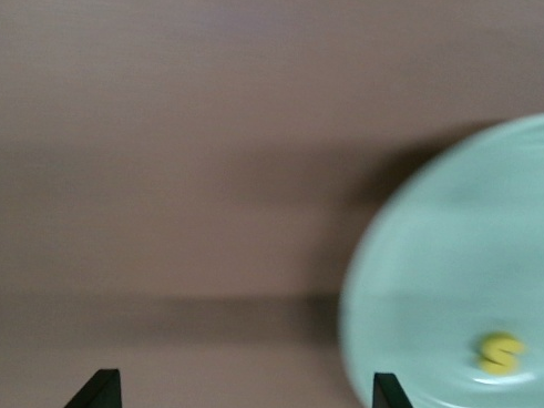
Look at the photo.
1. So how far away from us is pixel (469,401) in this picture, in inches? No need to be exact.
about 10 inches
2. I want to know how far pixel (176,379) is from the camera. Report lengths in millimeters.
about 253 millimeters
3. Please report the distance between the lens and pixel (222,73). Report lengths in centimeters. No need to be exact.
about 21 centimeters
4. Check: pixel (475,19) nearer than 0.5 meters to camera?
yep
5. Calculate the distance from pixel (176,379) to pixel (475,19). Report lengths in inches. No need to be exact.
about 10 inches
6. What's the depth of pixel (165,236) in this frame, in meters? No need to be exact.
about 0.23 meters
